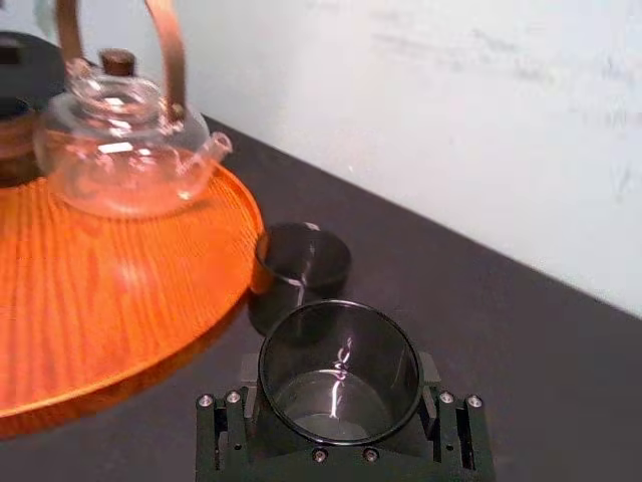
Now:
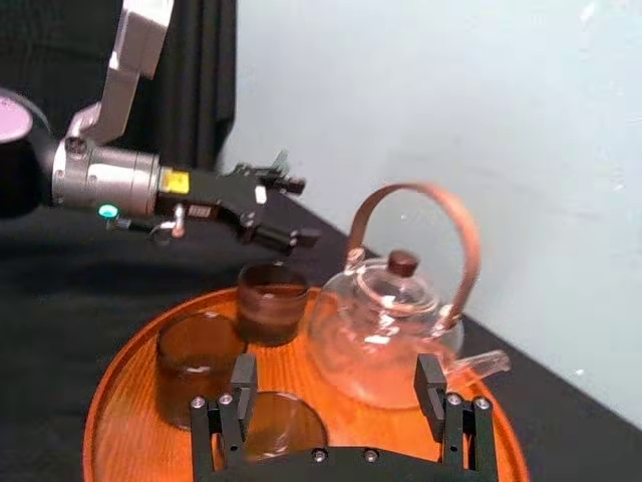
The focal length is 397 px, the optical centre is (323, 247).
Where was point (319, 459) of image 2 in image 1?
on the gripper
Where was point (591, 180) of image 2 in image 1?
out of view
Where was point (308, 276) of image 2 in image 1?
hidden
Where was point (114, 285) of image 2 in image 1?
out of view
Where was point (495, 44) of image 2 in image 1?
out of view
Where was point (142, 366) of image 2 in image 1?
out of view
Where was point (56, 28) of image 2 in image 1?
out of view
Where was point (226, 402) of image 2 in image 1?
on the gripper
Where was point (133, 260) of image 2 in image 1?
out of view
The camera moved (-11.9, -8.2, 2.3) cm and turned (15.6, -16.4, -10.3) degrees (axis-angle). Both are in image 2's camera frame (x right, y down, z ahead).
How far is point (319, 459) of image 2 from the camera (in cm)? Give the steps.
Same point in image 1: it moves with the camera, so can't triangulate
Depth by eye ≈ 12.4 cm
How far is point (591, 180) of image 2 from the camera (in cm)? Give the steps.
Same point in image 1: out of view, so can't triangulate
Depth by eye ≈ 41.3 cm
